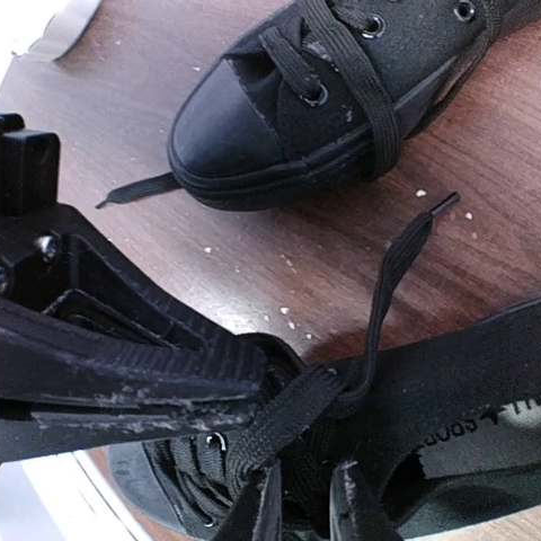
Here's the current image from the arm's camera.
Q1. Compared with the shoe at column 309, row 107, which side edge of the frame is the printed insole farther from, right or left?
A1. Left.

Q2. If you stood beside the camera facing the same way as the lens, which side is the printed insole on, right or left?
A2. Right.

